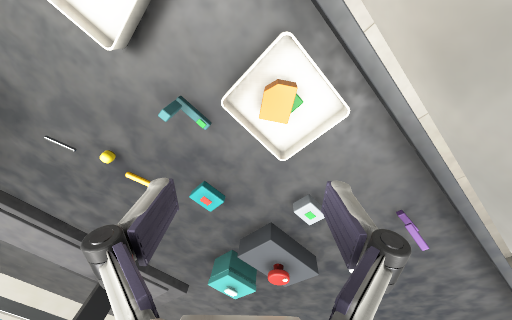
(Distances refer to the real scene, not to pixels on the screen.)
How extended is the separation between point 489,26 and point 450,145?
16.2 cm

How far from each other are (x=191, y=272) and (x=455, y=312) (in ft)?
2.508

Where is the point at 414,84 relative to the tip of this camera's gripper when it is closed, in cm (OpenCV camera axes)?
(13.3, -8.4, 3.2)

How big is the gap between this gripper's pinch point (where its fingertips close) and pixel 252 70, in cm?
19.5

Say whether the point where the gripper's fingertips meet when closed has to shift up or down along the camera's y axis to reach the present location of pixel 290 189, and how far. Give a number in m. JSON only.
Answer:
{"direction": "down", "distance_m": 0.033}

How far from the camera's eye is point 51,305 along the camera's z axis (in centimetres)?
153.1

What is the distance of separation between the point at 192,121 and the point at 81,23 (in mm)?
166

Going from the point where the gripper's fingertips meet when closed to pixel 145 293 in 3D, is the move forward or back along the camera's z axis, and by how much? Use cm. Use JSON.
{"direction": "back", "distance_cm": 6.8}

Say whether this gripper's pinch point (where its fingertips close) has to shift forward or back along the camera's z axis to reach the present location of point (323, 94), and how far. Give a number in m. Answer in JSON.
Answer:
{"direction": "forward", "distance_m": 0.145}

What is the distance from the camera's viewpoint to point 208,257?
1.768 ft

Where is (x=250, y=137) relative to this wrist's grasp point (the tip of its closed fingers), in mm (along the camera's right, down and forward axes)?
(-5, -59, 195)

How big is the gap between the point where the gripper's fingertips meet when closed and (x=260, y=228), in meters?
0.341

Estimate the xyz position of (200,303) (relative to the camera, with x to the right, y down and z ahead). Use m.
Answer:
(-0.192, 0.496, 0.706)

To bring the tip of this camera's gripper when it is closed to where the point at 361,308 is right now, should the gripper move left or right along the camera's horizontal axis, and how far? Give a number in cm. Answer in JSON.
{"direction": "right", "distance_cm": 3.9}

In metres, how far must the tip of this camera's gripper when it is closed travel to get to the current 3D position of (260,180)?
0.244

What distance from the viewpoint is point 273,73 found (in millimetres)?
270

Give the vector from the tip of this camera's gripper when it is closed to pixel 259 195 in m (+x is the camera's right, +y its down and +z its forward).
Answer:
(0.011, 0.047, 0.264)

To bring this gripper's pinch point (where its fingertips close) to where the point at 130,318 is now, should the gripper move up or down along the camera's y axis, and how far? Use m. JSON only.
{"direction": "down", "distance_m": 0.028}

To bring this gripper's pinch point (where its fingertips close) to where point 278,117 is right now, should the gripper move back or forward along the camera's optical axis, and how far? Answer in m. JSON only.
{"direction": "forward", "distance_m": 0.139}

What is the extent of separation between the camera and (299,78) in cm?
27.1
